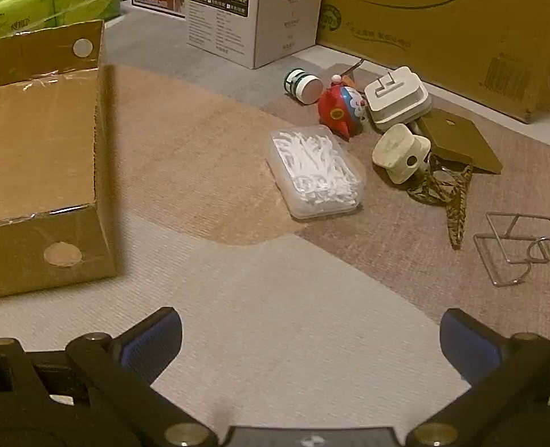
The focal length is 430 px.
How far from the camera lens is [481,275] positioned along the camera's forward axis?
0.293m

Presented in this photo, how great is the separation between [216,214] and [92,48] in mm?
305

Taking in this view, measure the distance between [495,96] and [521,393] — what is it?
1.646 feet

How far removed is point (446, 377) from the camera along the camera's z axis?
235mm

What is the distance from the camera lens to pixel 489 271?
0.971 feet

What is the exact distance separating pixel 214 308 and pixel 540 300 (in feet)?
0.785

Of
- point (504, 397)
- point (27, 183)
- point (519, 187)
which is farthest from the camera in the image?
point (519, 187)

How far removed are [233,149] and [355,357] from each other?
0.215 metres

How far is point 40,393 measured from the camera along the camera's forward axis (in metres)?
0.069

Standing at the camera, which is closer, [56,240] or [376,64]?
[56,240]

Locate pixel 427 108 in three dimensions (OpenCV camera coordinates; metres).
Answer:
(0.149, -0.113, 0.388)

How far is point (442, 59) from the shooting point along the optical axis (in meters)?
0.479

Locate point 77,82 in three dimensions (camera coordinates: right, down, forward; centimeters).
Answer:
(-23.7, -16.3, 44.5)

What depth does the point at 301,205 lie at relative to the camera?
309 mm

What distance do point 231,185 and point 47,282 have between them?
0.162 m

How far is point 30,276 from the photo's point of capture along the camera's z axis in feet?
0.786

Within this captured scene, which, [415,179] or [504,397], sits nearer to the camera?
[504,397]

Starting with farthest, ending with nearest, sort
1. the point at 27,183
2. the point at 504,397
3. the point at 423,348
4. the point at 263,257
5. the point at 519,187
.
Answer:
the point at 519,187 > the point at 27,183 > the point at 263,257 > the point at 423,348 > the point at 504,397

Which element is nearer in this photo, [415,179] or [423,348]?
[423,348]

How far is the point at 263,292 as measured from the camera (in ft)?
0.893

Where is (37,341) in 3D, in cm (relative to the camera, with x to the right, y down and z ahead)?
(-14.9, 7.4, 22.9)

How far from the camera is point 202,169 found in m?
0.353
